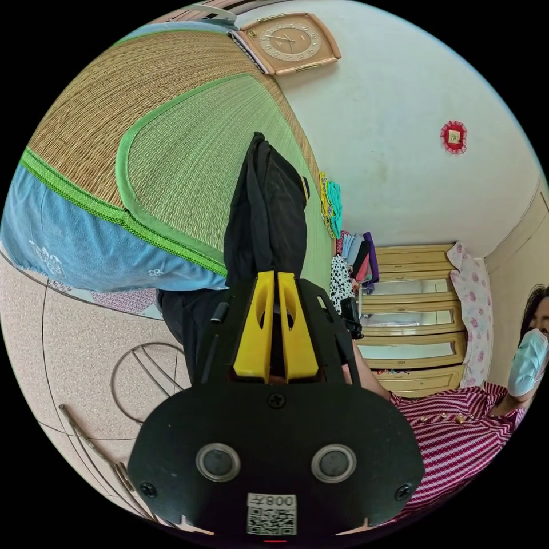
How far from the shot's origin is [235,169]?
257mm

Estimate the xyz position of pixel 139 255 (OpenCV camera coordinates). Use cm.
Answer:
(-15.7, -2.8, 14.2)

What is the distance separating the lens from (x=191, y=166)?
17.0 cm

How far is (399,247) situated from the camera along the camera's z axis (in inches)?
61.28

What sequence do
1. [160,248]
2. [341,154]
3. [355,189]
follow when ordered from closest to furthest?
1. [160,248]
2. [341,154]
3. [355,189]

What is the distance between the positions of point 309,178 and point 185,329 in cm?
82.6

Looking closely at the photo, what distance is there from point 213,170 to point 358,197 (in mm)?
1267

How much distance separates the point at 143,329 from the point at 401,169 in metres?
1.729

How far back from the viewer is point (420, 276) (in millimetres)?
1357

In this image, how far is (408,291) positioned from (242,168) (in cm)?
193.4

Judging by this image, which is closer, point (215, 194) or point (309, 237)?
point (215, 194)

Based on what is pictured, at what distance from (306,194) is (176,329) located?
21.79 inches

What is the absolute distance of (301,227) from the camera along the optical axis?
0.454 meters

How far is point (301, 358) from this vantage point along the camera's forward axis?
0.066 metres

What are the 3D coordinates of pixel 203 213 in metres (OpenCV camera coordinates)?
(-0.099, -0.090, 0.193)

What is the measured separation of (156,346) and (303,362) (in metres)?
0.775

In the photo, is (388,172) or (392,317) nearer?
(388,172)

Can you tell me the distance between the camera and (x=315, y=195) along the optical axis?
79.2 cm

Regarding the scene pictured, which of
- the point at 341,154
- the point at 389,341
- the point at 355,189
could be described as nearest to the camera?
the point at 341,154

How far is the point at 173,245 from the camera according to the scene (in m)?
0.156

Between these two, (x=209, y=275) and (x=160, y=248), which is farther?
(x=209, y=275)

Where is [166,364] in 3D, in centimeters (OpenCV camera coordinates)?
(-51.6, 39.3, 57.9)

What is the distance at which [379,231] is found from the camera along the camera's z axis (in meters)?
1.445
